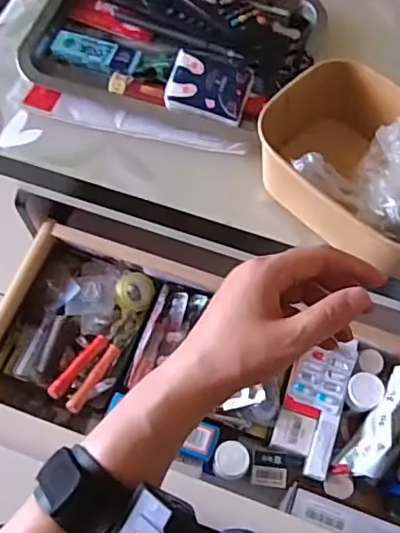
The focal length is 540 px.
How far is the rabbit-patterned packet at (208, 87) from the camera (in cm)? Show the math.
Edges: (169, 75), (249, 95)
Real span ≈ 6.9 cm
Span in pixels = √((249 - 169)² + (95 - 75)²) = 82 px
Depth = focal length × real span / span in pixels = 540 × 6.9 / 82 = 45.4 cm
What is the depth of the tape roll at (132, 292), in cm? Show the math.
Edges: (135, 271), (135, 313)
Real span ≈ 4.9 cm
Span in pixels = 313 - 271 = 42 px
Depth = focal length × real span / span in pixels = 540 × 4.9 / 42 = 63.0 cm
